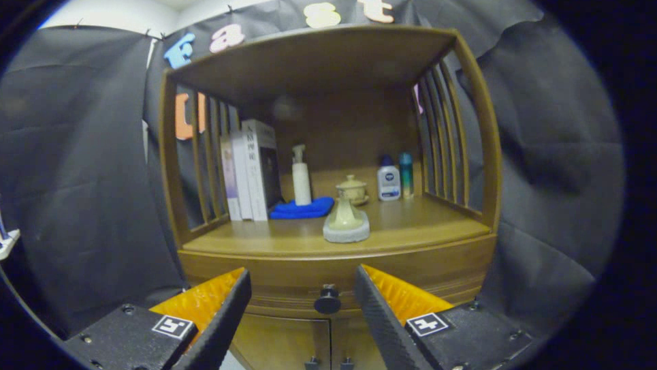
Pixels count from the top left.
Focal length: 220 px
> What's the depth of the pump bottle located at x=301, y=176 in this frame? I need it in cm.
59.2 centimeters, roughly.
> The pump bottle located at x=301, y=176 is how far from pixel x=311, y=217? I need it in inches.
It's about 6.1 inches.
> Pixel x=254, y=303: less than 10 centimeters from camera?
nope
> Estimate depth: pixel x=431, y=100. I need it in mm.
It's 446 millimeters away.
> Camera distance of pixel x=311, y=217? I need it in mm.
Pixel x=311, y=217 sits about 491 millimeters away.
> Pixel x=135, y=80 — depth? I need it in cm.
Roughly 76.7 centimeters from the viewpoint.
